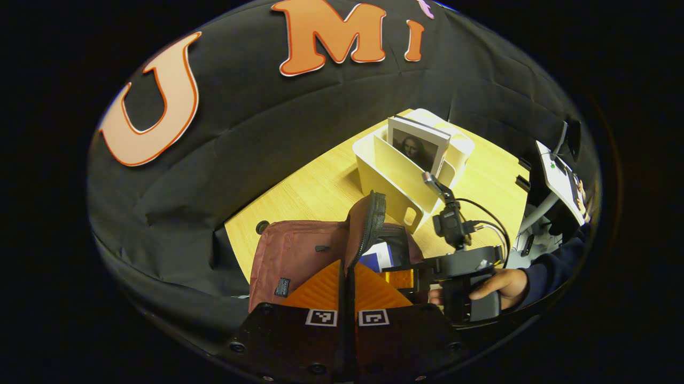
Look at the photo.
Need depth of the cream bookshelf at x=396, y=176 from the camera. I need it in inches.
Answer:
approx. 18.1 inches
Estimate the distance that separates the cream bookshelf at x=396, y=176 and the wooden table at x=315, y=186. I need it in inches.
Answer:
approx. 10.8 inches
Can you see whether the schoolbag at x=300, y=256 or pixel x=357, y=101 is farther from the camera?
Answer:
pixel x=357, y=101
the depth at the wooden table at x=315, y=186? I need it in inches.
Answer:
approx. 23.0 inches
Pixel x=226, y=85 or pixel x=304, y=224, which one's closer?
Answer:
pixel x=226, y=85
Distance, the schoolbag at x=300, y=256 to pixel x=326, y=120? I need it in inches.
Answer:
approx. 18.4 inches
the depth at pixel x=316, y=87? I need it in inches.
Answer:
approx. 14.6 inches
